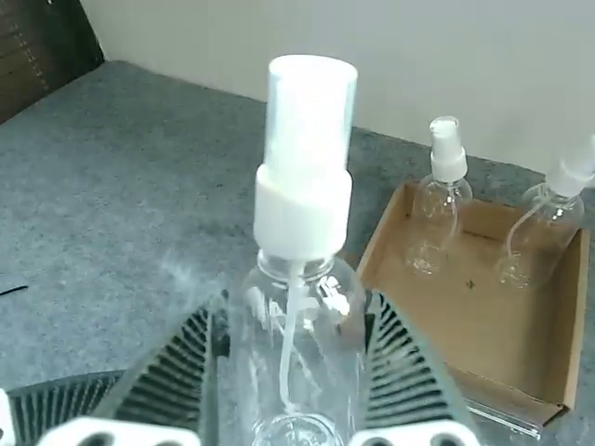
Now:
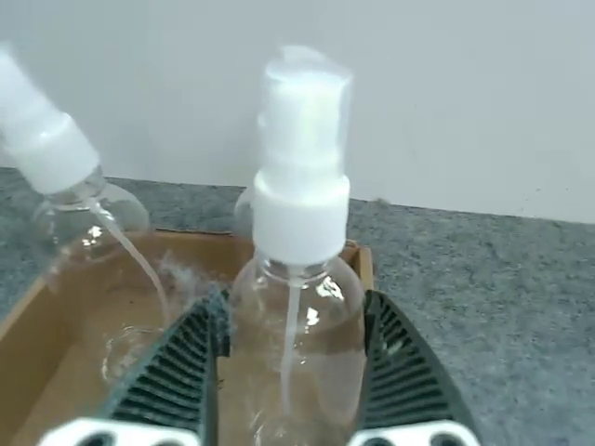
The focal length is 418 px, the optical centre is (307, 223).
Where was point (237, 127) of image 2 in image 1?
[497, 119]
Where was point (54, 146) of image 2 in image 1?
[457, 163]
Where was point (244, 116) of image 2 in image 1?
[506, 112]
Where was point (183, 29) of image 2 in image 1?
[483, 52]
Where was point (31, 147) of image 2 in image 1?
[449, 163]
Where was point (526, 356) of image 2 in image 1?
out of view
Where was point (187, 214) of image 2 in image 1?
hidden
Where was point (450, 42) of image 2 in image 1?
out of view
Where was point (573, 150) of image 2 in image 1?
out of view
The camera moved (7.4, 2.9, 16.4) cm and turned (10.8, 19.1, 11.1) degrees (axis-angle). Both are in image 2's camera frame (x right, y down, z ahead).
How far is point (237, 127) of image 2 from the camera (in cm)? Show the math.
Same point in image 1: (497, 119)
Lens distortion: small
Corrected for the turn = (497, 119) rotated by (-10.8, -19.1, -11.1) degrees = (330, 187)
Shift in x = 330 − 237 = 93 px
Pixels from centre = 330 − 307 = 23 px
Depth = (focal length × move right − pixels from centre × move ahead) ÷ shift = (418 × 7.4 − 23 × 16.4) ÷ 93 = (3093.2 − 377.2) ÷ 93 = 2716 ÷ 93 = 29.2 cm
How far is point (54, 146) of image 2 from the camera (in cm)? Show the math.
Same point in image 1: (457, 163)
Lens distortion: small
Corrected for the turn = (457, 163) rotated by (-10.8, -19.1, -11.1) degrees = (305, 231)
Shift in x = 305 − 54 = 251 px
Pixels from centre = 305 − 307 = -2 px
Depth = (focal length × move right − pixels from centre × move ahead) ÷ shift = (418 × 7.4 − (-2) × 16.4) ÷ 251 = (3093.2 − (-32.8)) ÷ 251 = 3126 ÷ 251 = 12.5 cm
